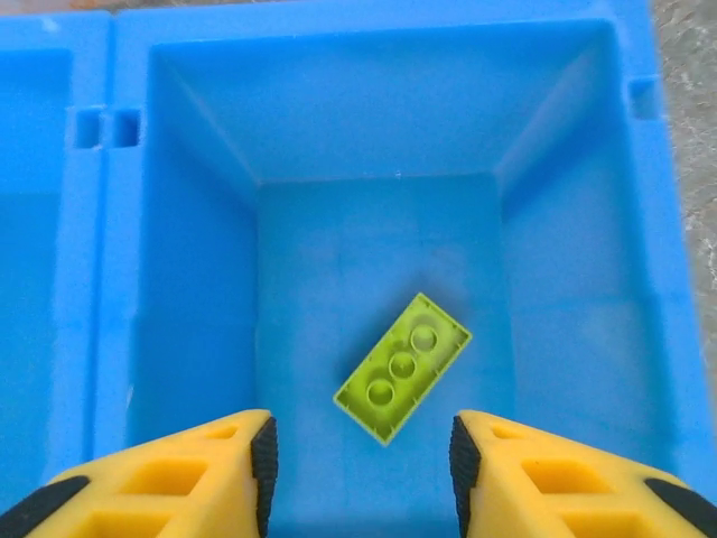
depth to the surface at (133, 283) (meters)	0.114
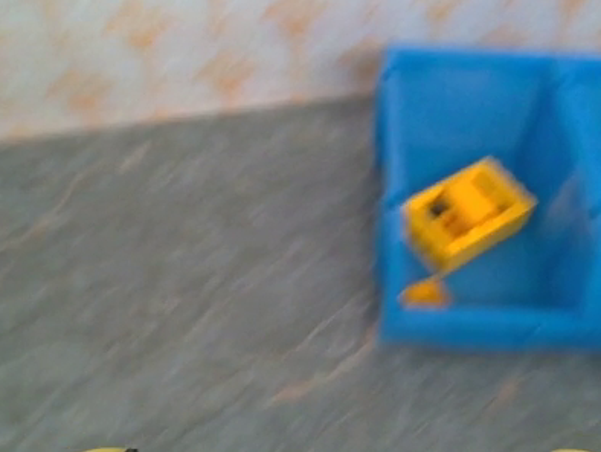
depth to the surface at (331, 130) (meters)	0.613
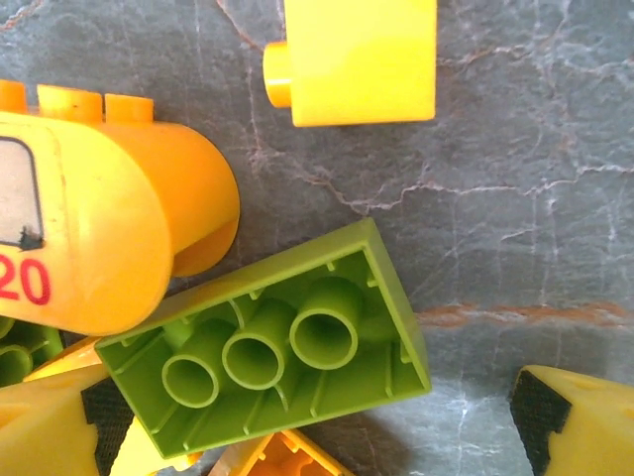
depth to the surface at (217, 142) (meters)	0.089
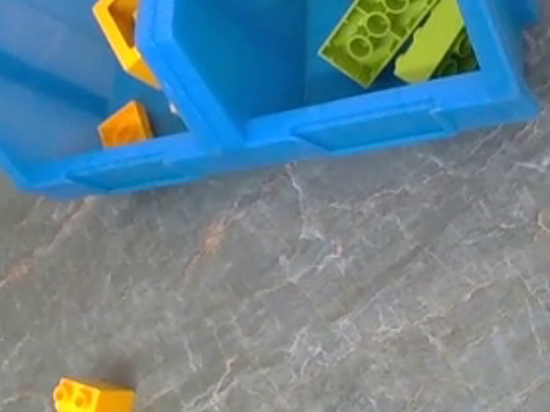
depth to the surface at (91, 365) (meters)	0.489
